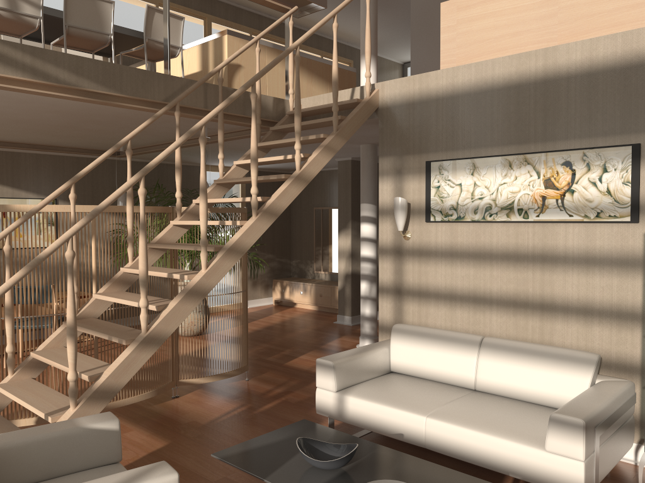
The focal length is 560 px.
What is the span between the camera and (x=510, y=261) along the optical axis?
403 centimetres

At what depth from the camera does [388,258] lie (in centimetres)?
476

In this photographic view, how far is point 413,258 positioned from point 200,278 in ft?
6.14

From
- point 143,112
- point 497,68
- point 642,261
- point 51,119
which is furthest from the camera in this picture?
point 51,119

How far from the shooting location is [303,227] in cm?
1014

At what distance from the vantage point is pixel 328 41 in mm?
10973

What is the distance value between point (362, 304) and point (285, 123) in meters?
2.43

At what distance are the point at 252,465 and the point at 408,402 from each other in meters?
1.12

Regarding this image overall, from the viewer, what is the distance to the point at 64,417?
9.60 feet

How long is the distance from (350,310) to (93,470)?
18.6 feet

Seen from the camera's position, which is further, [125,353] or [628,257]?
[628,257]

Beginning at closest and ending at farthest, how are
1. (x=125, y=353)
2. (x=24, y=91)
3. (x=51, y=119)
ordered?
(x=125, y=353) < (x=24, y=91) < (x=51, y=119)

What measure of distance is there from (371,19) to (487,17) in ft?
7.84

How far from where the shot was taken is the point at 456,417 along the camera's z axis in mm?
3209

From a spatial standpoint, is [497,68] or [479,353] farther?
[497,68]

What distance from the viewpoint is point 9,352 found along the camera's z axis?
356 cm

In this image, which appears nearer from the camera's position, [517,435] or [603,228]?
[517,435]

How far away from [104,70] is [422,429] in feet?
10.9

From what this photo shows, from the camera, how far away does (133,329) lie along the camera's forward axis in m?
3.52

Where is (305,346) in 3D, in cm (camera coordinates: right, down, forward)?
(-20, 126, 669)

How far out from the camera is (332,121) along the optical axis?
4.65 m

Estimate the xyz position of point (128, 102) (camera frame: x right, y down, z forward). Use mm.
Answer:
(-1491, -1074, 4300)

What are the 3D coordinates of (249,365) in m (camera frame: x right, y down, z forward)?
(-0.77, 1.30, 5.84)
